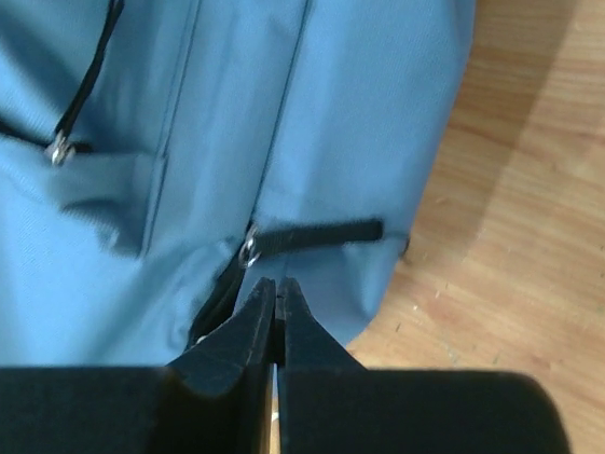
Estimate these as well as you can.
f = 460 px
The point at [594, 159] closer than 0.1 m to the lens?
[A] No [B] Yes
[A]
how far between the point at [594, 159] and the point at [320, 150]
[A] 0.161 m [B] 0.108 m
[B]
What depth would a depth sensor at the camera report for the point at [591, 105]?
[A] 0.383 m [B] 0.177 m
[B]
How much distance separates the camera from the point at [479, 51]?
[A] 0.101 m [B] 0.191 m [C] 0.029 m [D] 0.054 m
[B]
